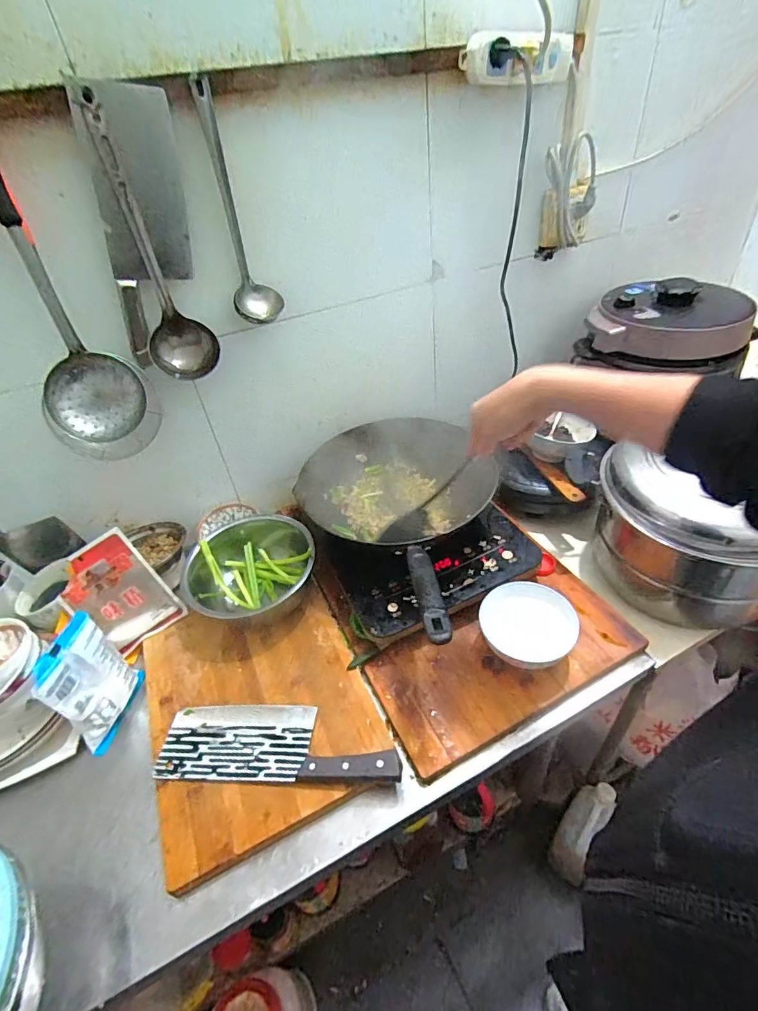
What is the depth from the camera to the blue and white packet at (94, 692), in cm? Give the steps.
Edge pixels: (42, 652), (118, 728)
Physical span parallel to the image plane ≈ 14.6 cm
Apparent span = √((118 − 42)² + (728 − 652)²) = 107 px
Focal length ≈ 470 px
Depth = focal length × physical span / apparent span = 470 × 14.6 / 107 = 64.1 cm
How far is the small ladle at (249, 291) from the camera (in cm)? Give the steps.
Edge pixels: (190, 77), (272, 322)
Physical span parallel to the image plane ≈ 34.1 cm
Apparent span = √((272 − 190)² + (322 − 77)²) = 258 px
Depth = focal length × physical span / apparent span = 470 × 34.1 / 258 = 62.1 cm
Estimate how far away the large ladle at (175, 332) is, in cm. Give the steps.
Edge pixels: (68, 88), (211, 374)
Physical span parallel to the image plane ≈ 40.5 cm
Apparent span = √((211 − 68)² + (374 − 88)²) = 320 px
Depth = focal length × physical span / apparent span = 470 × 40.5 / 320 = 59.5 cm
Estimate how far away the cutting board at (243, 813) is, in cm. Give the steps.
Edge pixels: (160, 849), (391, 734)
Physical span parallel to the image plane ≈ 35.6 cm
Apparent span = √((391 − 160)² + (849 − 734)²) = 258 px
Depth = focal length × physical span / apparent span = 470 × 35.6 / 258 = 64.9 cm
